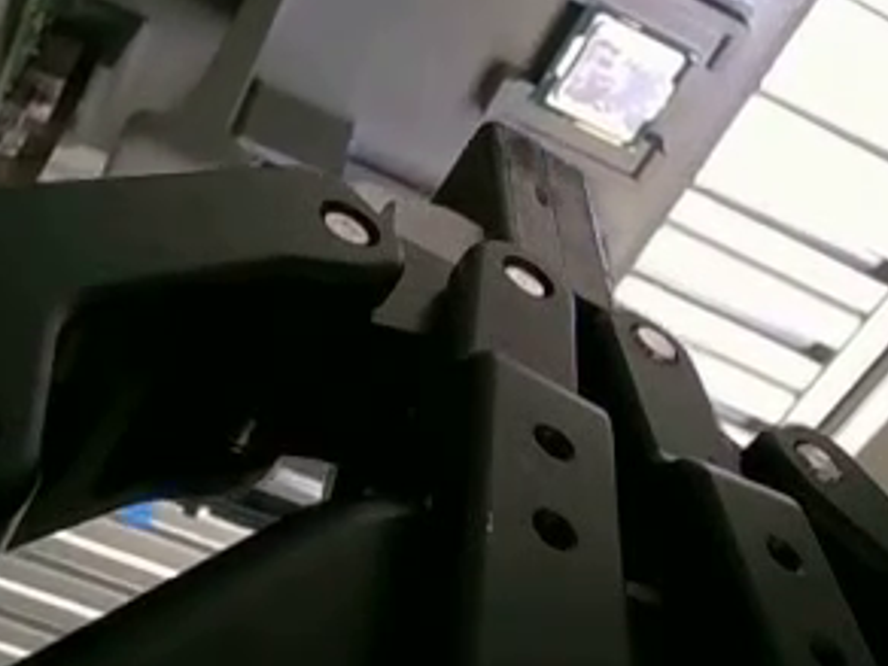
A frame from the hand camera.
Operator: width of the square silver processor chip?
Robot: Maybe 36 millimetres.
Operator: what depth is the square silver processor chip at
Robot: 362 millimetres or so.
